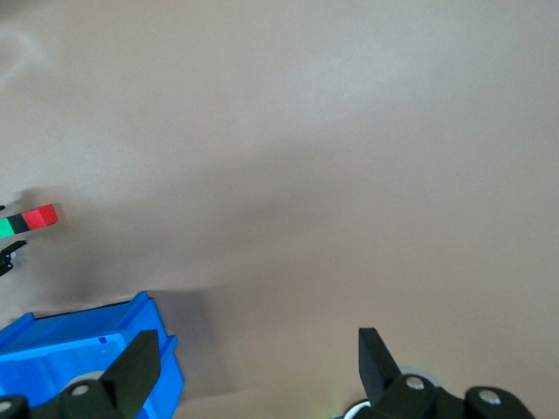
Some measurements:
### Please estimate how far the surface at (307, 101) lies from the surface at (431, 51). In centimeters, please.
approx. 21.2cm

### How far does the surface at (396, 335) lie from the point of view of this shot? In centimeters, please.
approx. 68.8cm

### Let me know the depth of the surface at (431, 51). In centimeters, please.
approx. 54.3cm

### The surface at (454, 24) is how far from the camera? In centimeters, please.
approx. 52.9cm

